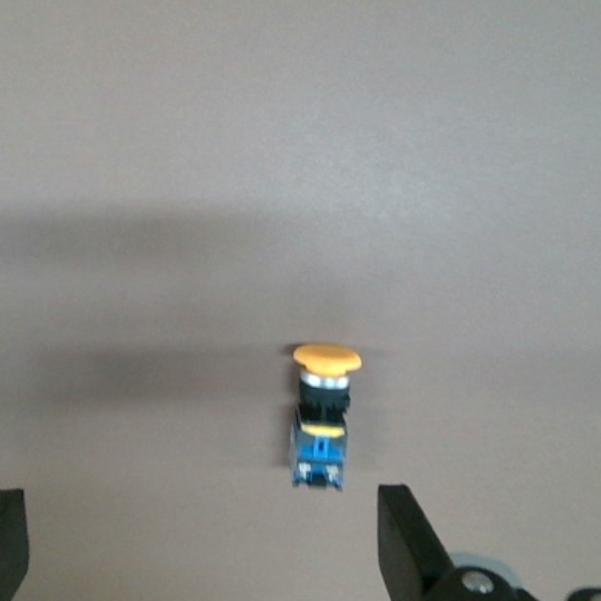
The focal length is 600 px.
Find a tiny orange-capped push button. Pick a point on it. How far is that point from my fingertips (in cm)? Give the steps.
Where the fingertips would meet: pixel (202, 498), depth ≈ 16.4 cm
Tiny orange-capped push button: pixel (328, 362), depth ≈ 34.0 cm
Ahead = object depth − fingertip depth = 34.0 − 16.4 = 17.6 cm
Right of the fingertips ≈ 6.0 cm
Down from the fingertips ≈ -1.3 cm
Distance = √(ahead² + right² + down²) = √(17.6² + 6.0² + (-1.3)²) = 18.6 cm
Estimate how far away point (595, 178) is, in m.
0.345
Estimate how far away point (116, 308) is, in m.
0.363
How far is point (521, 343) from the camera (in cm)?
36.0
